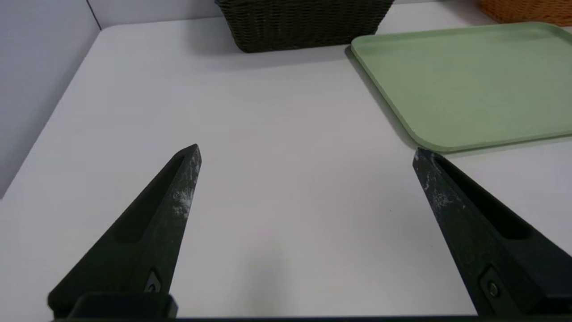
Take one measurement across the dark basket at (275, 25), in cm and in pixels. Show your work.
True span: about 24.0 cm
Edge pixels: (229, 26), (377, 26)
Span in the image = 377 - 229 = 148 px
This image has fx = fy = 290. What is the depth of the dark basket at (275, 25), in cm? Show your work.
Distance = focal length * true span / span in the image = 290 * 24.0 / 148 = 47.0 cm
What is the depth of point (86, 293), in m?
0.062
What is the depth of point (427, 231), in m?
0.247
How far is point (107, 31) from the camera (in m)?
0.528
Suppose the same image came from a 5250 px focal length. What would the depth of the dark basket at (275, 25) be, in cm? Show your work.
Distance = focal length * true span / span in the image = 5250 * 24.0 / 148 = 851.4 cm
